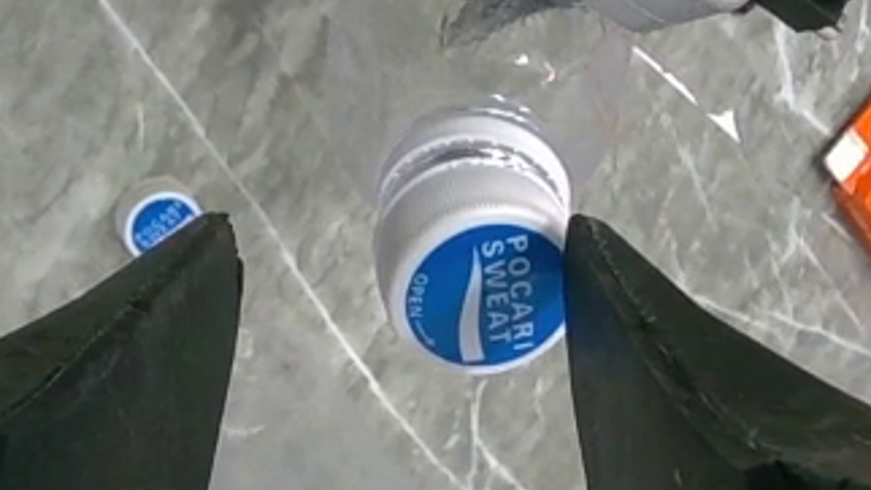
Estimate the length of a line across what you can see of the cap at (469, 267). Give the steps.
Actual size: about 3.9 cm
Opposite edges: (465, 369), (477, 112)
Size in pixels = sqrt((477 - 465)^2 + (369 - 112)^2) = 257 px
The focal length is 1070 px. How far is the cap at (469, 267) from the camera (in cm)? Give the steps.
Distance from the camera = focal length * actual size / size in pixels = 1070 * 3.9 / 257 = 16.2 cm
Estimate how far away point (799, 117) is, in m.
0.545
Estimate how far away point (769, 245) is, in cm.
56.1
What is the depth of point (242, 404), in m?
0.447
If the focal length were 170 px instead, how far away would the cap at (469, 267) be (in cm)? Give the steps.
Distance from the camera = focal length * actual size / size in pixels = 170 * 3.9 / 257 = 2.6 cm
